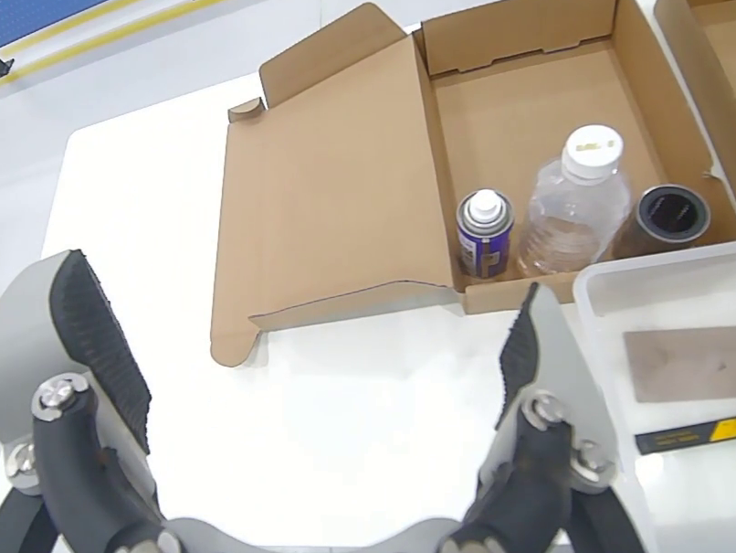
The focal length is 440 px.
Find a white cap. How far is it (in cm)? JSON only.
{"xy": [594, 150], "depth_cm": 24.8}
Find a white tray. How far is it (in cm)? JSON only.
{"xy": [716, 528], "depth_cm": 30.1}
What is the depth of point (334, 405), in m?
0.423
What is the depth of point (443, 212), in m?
0.398
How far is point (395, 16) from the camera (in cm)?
176.4
